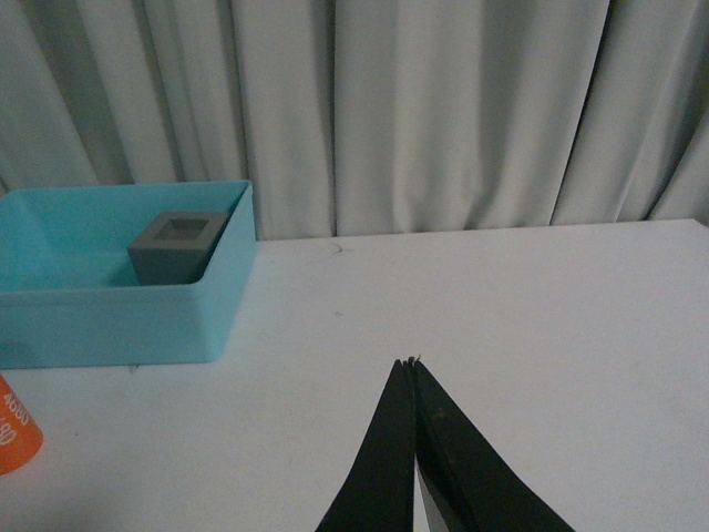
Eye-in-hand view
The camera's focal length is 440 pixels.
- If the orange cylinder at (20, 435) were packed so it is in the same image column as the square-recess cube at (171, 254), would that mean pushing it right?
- yes
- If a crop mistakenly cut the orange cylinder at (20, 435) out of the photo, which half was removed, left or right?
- left
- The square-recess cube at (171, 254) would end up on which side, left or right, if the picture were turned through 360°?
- left
